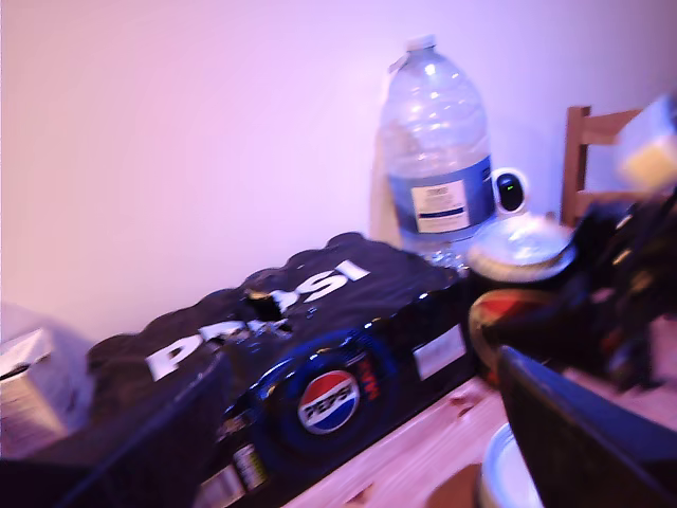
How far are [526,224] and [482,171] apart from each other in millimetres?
373

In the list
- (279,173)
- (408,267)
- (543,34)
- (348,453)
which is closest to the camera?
(348,453)

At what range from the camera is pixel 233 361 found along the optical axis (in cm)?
45.1

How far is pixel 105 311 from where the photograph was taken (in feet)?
1.948

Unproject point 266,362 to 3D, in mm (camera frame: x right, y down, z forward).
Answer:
(-73, 94, 437)

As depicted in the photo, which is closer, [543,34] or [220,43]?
[220,43]

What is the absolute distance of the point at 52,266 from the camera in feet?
1.814

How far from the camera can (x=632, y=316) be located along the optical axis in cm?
24.2

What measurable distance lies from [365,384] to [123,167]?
1.230 ft

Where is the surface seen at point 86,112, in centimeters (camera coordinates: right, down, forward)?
(-28.6, -16.2, 53.0)

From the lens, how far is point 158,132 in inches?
22.51

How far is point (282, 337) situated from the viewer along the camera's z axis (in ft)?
1.562

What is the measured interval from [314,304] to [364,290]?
5.7 centimetres

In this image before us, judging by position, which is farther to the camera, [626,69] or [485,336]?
[626,69]

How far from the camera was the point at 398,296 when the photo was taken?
492 millimetres

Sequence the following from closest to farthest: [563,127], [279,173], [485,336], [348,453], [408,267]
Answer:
[485,336] < [348,453] < [408,267] < [279,173] < [563,127]

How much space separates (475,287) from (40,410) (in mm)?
459

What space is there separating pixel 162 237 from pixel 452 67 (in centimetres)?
44.1

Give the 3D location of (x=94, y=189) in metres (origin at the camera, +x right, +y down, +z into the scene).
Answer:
(-0.289, -0.080, 0.554)

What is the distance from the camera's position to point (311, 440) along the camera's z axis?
17.32 inches

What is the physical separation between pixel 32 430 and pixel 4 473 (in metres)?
0.541

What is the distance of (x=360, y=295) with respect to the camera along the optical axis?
514 millimetres

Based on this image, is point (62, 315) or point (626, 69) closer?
point (62, 315)
